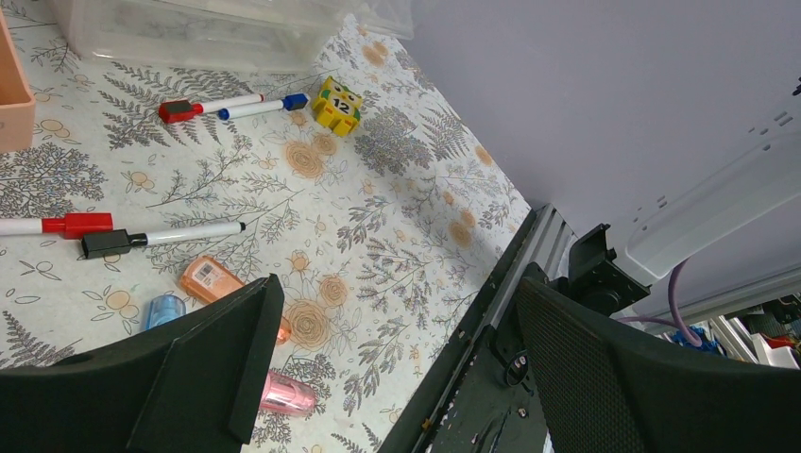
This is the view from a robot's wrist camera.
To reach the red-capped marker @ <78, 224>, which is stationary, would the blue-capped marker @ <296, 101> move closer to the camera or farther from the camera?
closer
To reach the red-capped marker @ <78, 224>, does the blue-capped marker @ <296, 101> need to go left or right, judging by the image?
left
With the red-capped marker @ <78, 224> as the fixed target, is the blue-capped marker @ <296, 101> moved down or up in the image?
down
